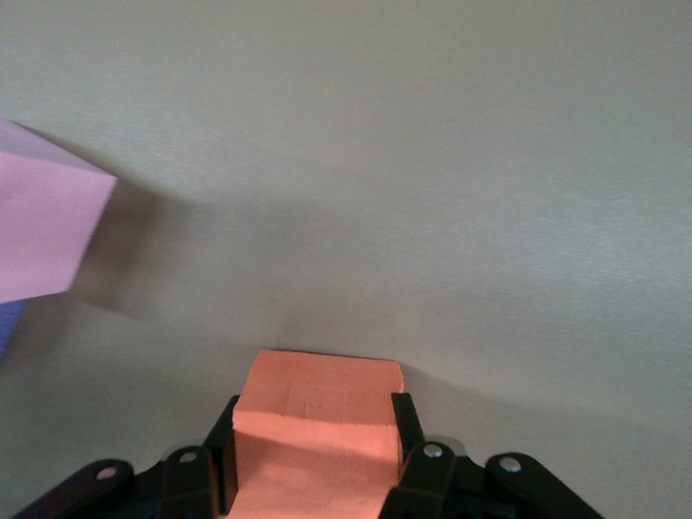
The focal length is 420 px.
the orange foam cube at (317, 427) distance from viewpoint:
13.5 centimetres
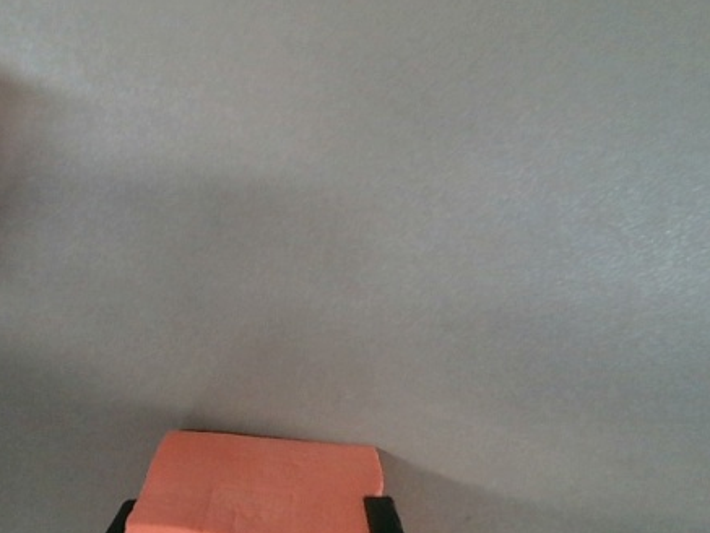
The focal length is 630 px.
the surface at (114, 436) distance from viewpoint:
18.3 centimetres
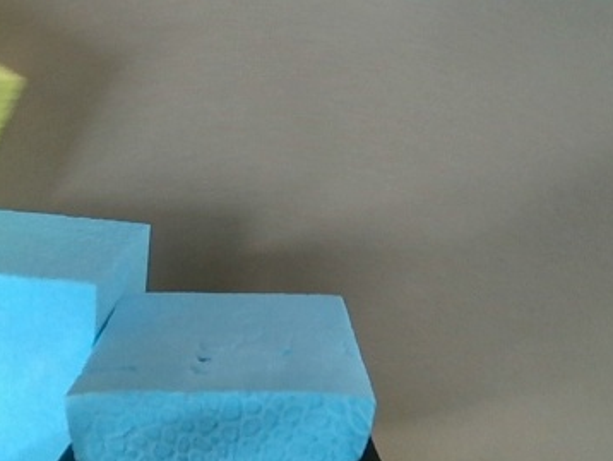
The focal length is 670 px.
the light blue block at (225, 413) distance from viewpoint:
12.2 centimetres
